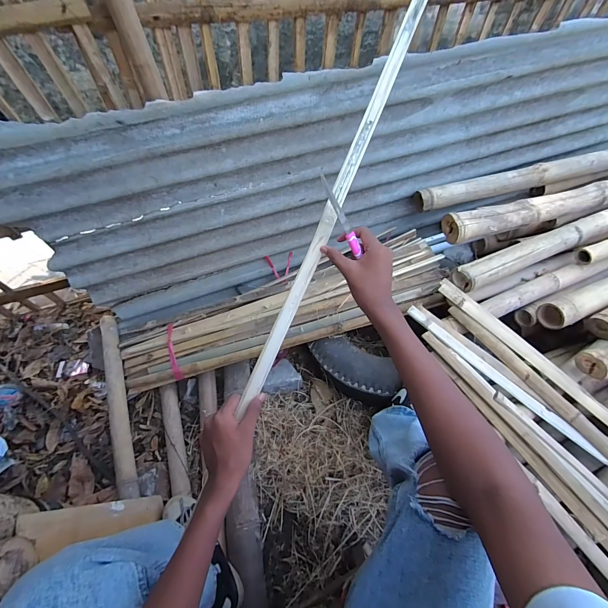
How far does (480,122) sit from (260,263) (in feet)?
2.613

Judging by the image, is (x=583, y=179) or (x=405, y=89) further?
(x=583, y=179)

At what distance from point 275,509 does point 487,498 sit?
2.137 feet

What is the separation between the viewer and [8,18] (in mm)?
645

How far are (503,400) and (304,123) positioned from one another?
0.766m

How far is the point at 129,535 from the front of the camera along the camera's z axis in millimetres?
521

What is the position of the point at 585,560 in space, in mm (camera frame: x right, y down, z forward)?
(499, 455, 553)

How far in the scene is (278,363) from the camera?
101.6 cm

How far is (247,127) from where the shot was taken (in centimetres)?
77.0

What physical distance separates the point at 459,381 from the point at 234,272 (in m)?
0.730

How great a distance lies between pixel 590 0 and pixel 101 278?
1.682 m

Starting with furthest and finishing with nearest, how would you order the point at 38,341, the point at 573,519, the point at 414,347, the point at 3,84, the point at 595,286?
the point at 38,341 → the point at 595,286 → the point at 3,84 → the point at 573,519 → the point at 414,347

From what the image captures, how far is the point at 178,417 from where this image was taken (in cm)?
92.2

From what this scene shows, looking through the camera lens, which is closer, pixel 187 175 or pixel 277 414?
pixel 187 175

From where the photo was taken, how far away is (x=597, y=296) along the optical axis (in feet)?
2.654

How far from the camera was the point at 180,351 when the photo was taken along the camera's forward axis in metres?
0.938

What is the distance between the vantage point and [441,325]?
768 mm

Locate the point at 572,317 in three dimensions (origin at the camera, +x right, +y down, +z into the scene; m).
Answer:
(0.675, 0.035, 0.794)

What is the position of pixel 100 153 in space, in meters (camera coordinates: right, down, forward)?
(-0.457, -0.337, 0.722)

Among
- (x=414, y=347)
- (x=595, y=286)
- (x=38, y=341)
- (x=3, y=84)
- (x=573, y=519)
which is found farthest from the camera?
(x=38, y=341)

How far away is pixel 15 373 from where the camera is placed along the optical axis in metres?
1.044

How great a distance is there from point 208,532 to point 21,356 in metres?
1.095

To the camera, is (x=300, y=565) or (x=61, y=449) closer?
(x=300, y=565)
